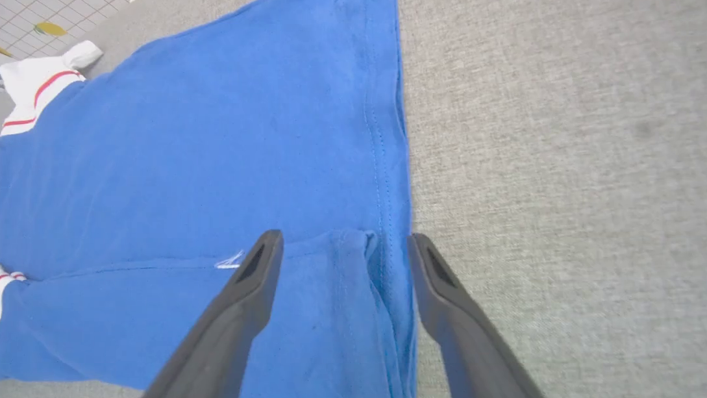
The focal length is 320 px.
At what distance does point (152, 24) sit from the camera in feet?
0.933

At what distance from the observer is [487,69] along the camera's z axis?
0.162 meters

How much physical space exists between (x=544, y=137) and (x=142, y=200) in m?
0.249

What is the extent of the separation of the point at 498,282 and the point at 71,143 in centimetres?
35.8

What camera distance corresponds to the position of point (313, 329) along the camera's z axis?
15.4 centimetres

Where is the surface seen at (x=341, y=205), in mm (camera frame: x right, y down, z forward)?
(-6, 3, 168)

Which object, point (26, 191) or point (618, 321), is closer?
point (618, 321)

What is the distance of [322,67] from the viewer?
7.69 inches

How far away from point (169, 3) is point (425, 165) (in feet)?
0.958

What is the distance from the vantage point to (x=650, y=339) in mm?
121

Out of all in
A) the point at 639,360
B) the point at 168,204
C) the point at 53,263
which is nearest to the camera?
the point at 639,360

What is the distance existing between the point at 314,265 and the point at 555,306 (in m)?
0.105

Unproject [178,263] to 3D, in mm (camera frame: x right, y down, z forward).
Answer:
(-107, 39, 189)

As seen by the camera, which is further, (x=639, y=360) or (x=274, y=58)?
(x=274, y=58)

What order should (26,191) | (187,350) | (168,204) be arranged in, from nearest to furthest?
(187,350) < (168,204) < (26,191)

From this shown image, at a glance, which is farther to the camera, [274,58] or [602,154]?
[274,58]

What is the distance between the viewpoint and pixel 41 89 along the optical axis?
293mm

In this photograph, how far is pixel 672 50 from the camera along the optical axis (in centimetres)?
14.1

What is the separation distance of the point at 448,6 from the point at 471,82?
5.0 centimetres

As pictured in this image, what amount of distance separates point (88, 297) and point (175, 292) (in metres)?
0.081

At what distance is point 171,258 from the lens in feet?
0.646

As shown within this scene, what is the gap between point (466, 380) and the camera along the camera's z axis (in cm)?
6.6

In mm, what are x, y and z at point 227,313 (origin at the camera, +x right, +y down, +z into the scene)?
(-29, 27, 71)
